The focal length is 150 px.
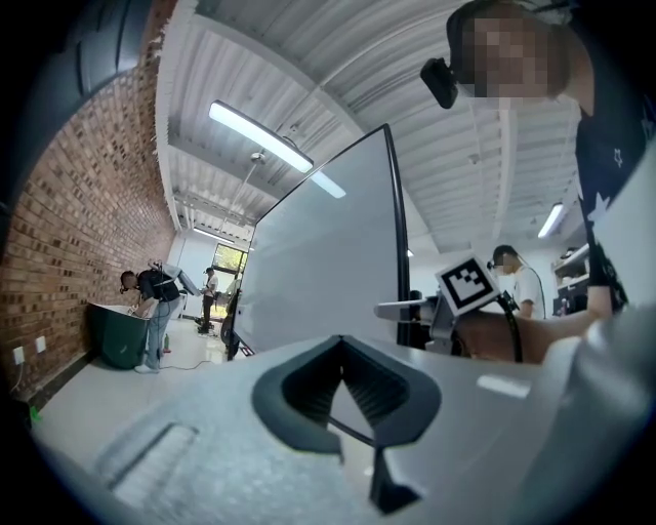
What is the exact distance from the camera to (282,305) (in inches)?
19.85

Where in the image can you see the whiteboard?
[329, 256]

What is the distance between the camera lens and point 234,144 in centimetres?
142.6

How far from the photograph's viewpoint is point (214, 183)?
206.2cm

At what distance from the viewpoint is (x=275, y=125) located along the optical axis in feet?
4.111

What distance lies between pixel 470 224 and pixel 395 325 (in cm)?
339.5

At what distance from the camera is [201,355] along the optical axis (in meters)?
1.669

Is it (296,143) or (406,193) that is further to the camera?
(406,193)

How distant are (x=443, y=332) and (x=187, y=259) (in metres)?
4.614

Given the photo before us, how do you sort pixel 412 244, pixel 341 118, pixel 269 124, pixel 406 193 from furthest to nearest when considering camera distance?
pixel 412 244 > pixel 406 193 > pixel 269 124 > pixel 341 118

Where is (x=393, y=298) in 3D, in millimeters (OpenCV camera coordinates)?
(111, 67, 259)

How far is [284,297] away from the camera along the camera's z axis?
507mm

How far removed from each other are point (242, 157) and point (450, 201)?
10.011ft

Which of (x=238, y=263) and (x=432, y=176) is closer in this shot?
(x=432, y=176)

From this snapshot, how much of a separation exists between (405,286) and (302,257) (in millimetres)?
328

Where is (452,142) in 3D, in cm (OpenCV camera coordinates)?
(126.6, -124.1, 111.3)

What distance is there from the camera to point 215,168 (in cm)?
158.0

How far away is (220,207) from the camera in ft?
8.706
